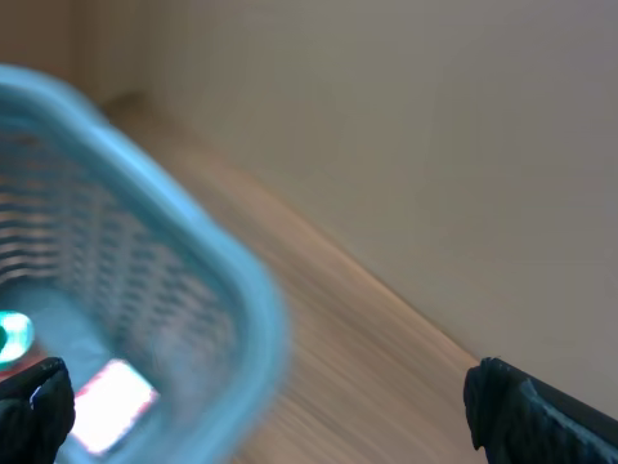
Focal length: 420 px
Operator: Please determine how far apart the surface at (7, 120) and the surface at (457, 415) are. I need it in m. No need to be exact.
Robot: Roughly 0.63m.
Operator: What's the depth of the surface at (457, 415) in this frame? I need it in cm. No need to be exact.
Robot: 60cm from the camera.
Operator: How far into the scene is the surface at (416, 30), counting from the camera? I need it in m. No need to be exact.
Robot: The surface at (416, 30) sits about 0.44m away.
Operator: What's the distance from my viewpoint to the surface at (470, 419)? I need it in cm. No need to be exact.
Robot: Depth: 10cm.
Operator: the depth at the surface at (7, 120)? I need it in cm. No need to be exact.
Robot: I'd say 29cm.
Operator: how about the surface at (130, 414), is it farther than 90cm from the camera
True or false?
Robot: false
